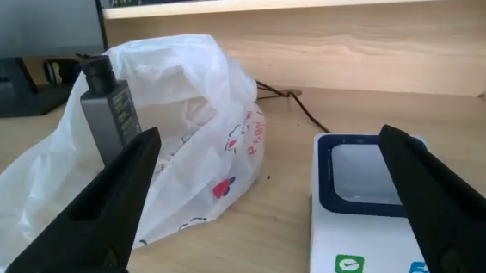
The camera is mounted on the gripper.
Input: Counting objects from the left edge of the photo, would the black cap at 99,73 be counted before the white-and-blue barcode scanner?
A) yes B) no
Output: A
Input: If you packed items into a bag while scanning the picture left to right, would the white-and-blue barcode scanner go in after the black cap at 99,73?
A) no B) yes
Output: B
Input: Suppose a leash fixed at the camera lets a toy go as far as the white-and-blue barcode scanner at most. Could the toy get to the black cap at 99,73?
A) yes B) no
Output: B
Input: If you scatter-plot the objects' pixel coordinates on matplotlib's default y-up axes without inverting them, which of the white-and-blue barcode scanner or the black cap at 99,73 is plotted lower?
A) the black cap B) the white-and-blue barcode scanner
Output: A
